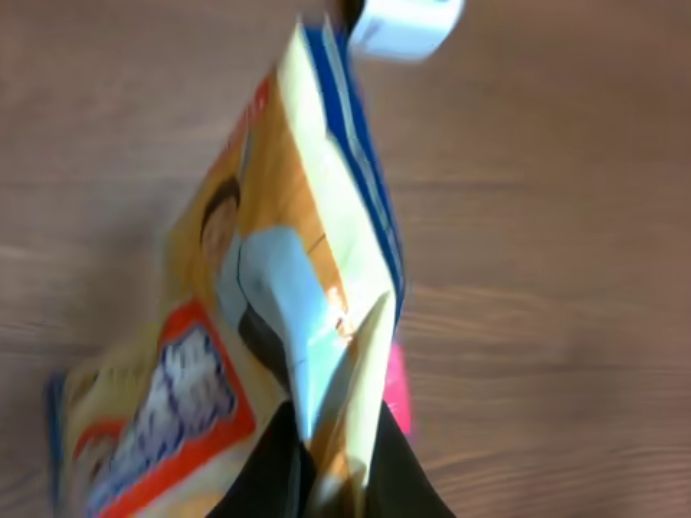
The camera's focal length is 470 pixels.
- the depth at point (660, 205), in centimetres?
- 60.5cm
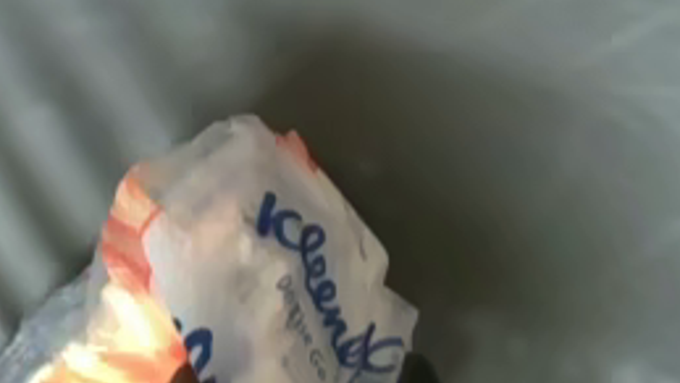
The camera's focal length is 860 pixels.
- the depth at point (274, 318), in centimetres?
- 7.7cm
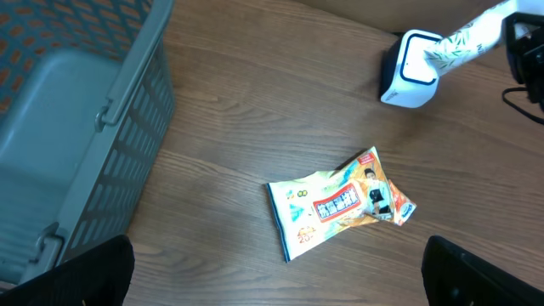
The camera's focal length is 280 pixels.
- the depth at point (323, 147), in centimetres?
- 53.1cm
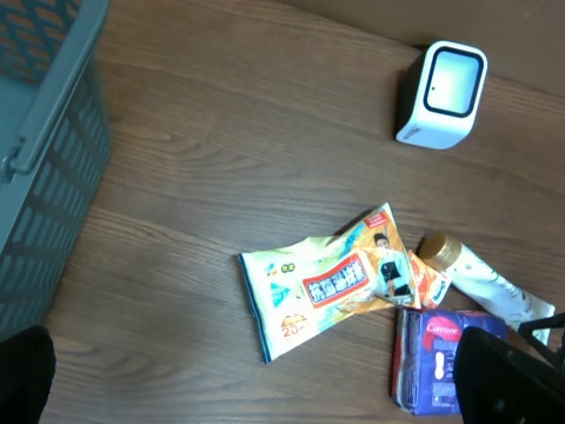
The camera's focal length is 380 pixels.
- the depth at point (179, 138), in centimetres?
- 50.8cm
